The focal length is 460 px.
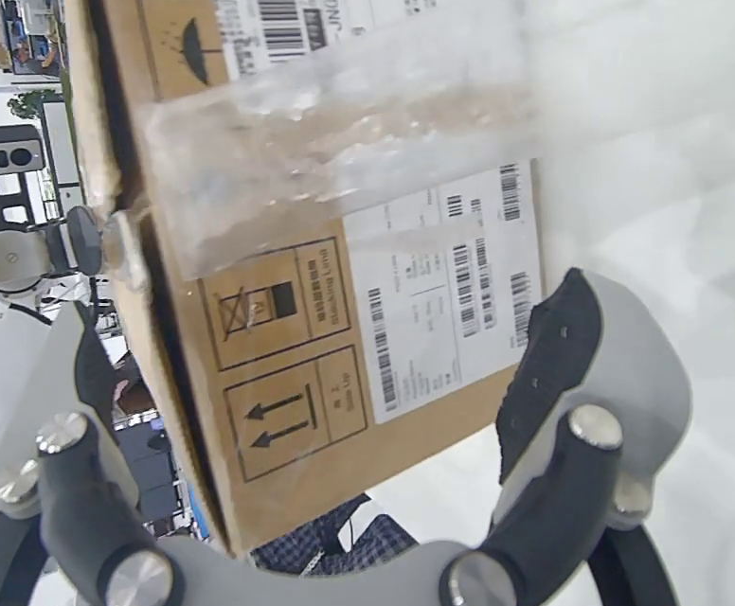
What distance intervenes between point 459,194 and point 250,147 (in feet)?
0.284

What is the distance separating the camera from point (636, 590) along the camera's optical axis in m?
0.072

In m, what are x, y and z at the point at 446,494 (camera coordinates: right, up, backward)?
(0.054, -0.138, -0.335)

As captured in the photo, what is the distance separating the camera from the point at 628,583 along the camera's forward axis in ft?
0.241

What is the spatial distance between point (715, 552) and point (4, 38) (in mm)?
6695

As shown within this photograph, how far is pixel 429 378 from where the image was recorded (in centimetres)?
17.5

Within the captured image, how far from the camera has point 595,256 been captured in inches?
7.50

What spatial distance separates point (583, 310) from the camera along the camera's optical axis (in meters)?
0.091

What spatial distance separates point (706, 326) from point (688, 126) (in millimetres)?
69

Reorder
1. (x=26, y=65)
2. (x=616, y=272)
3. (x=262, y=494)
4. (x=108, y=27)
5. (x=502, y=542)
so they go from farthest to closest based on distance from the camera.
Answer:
1. (x=26, y=65)
2. (x=616, y=272)
3. (x=262, y=494)
4. (x=108, y=27)
5. (x=502, y=542)

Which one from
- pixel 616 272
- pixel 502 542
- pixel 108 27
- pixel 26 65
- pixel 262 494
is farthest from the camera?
pixel 26 65

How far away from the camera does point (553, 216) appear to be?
202 millimetres

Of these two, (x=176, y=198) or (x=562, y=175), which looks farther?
(x=562, y=175)

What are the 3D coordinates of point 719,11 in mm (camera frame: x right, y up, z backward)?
(107, 87, -131)

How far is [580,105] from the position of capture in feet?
0.580

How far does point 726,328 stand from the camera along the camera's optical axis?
158 millimetres

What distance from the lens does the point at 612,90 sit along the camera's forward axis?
0.165 meters

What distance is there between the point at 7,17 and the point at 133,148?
21.510ft

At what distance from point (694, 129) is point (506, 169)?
6.6 centimetres

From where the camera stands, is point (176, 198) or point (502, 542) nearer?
point (502, 542)

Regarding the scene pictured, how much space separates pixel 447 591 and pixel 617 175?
0.543ft

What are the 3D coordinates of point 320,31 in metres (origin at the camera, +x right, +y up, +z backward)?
(-0.015, 0.086, -0.135)

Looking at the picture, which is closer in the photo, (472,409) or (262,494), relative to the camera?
(262,494)
